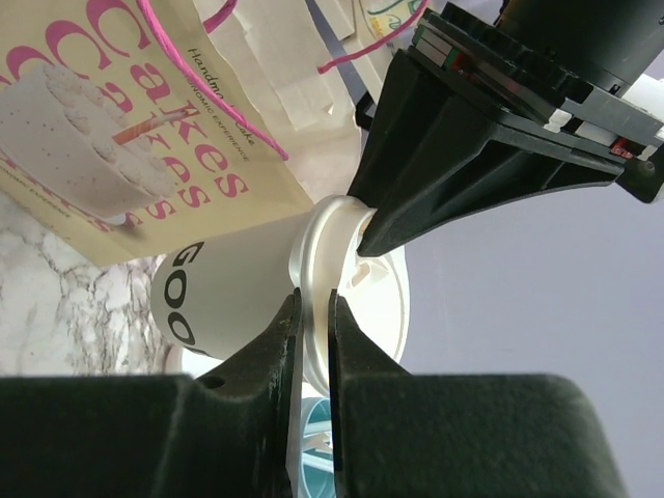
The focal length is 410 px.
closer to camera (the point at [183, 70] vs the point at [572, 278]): point at [183, 70]
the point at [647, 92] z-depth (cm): 20.2
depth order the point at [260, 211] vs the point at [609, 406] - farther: point at [609, 406]
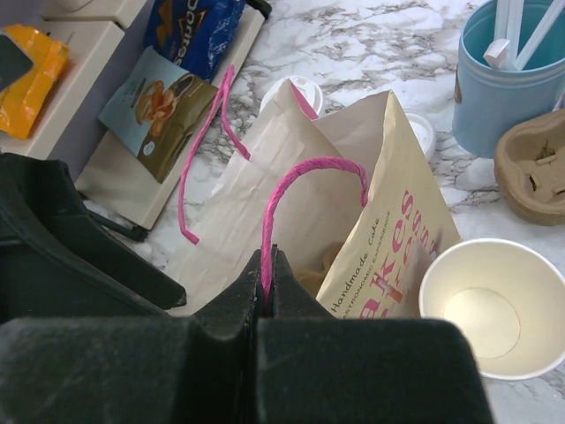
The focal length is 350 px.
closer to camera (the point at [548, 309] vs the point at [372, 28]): point at [548, 309]
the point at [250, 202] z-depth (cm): 25.6
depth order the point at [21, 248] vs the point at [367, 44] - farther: point at [367, 44]
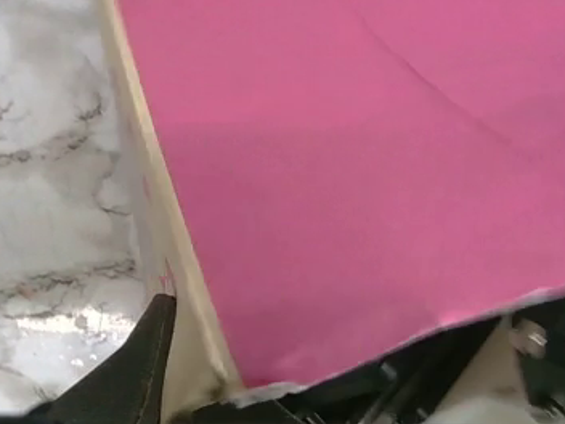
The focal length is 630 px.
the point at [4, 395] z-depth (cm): 36.0
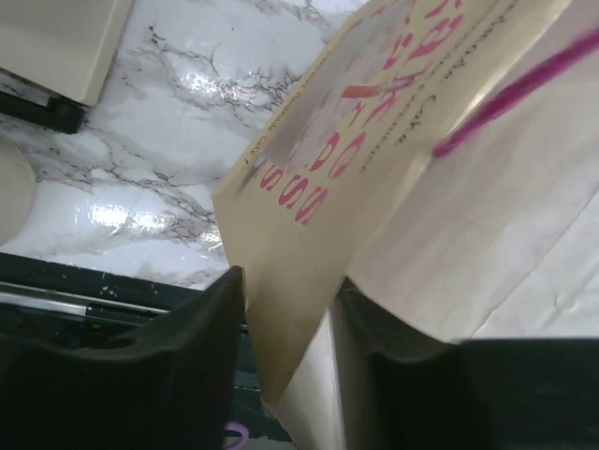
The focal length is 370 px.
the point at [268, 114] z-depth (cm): 33.6
